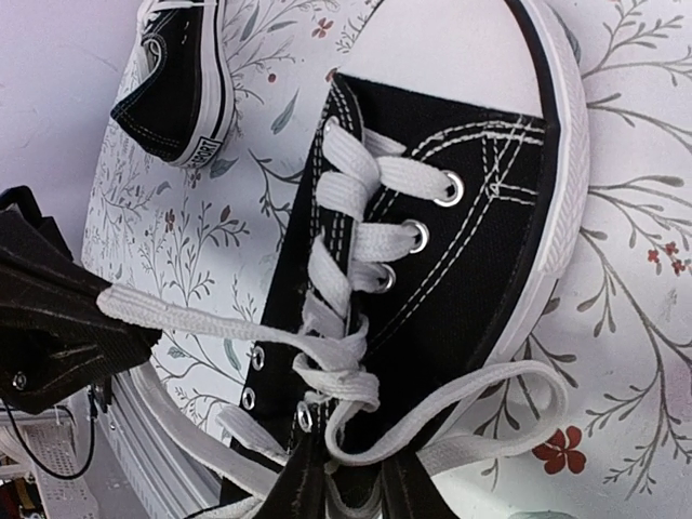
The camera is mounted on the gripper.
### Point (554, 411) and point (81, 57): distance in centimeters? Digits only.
73

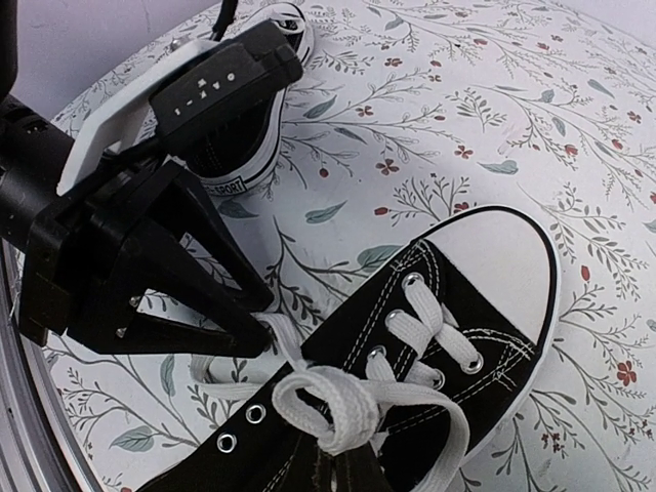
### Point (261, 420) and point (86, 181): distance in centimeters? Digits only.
11

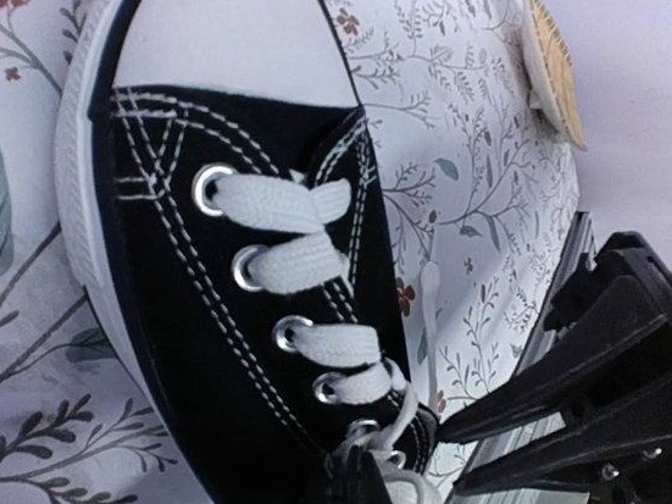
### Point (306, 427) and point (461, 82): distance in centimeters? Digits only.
23

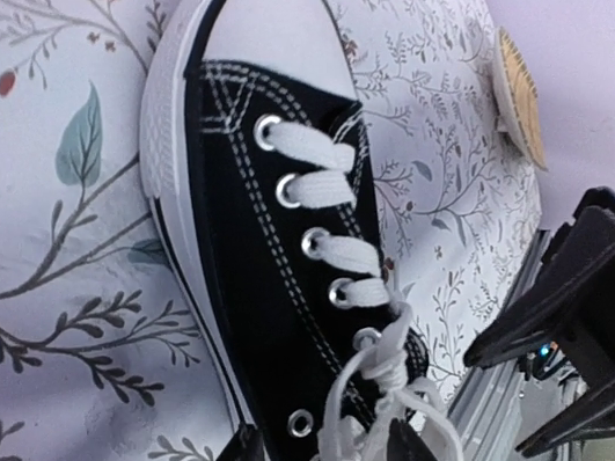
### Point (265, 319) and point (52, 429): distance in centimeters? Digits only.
7

